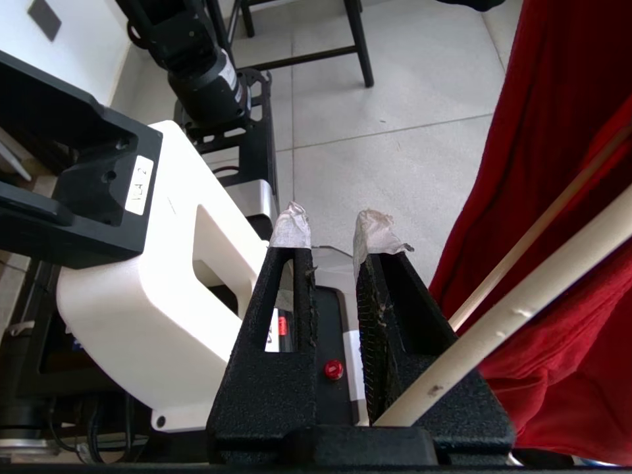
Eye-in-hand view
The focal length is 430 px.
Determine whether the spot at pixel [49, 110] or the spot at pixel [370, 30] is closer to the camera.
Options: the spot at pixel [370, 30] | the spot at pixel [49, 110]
the spot at pixel [49, 110]
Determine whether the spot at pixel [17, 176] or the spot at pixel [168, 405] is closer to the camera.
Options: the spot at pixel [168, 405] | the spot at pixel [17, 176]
the spot at pixel [168, 405]
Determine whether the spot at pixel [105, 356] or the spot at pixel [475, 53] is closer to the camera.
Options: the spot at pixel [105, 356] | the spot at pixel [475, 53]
the spot at pixel [105, 356]
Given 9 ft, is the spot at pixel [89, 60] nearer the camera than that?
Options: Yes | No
Yes
